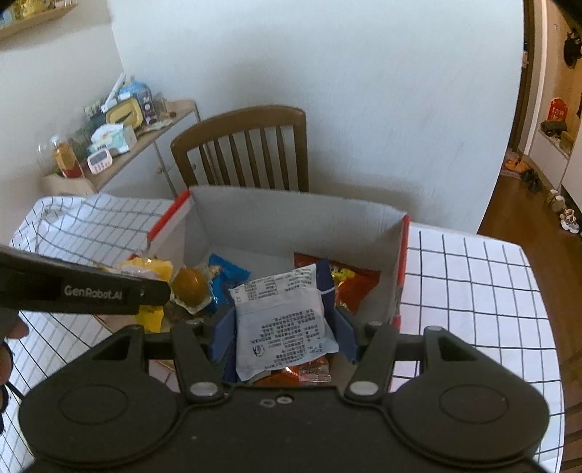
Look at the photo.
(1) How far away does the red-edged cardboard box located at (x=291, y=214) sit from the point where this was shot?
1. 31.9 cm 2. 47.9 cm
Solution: 1.
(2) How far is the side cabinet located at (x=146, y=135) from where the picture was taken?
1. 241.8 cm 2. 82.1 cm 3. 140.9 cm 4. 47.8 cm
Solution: 2.
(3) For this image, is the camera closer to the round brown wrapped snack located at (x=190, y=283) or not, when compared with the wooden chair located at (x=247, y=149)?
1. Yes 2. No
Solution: 1.
